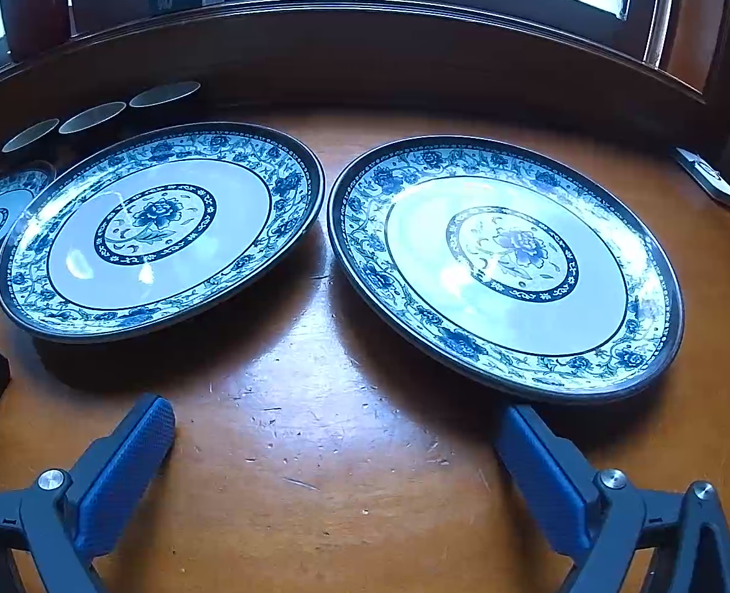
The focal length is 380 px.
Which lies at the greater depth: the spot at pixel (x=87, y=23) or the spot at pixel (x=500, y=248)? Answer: The spot at pixel (x=87, y=23) sits farther back.
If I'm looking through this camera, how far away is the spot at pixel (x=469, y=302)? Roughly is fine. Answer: Roughly 6 inches.
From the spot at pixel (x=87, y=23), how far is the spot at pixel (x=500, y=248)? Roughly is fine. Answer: About 18 inches, straight-line.
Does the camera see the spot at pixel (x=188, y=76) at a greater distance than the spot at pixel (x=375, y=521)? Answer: Yes
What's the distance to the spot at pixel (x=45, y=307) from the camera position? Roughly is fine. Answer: The spot at pixel (x=45, y=307) sits about 5 inches away.
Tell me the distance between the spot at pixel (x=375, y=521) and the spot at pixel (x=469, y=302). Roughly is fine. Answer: Around 4 inches.
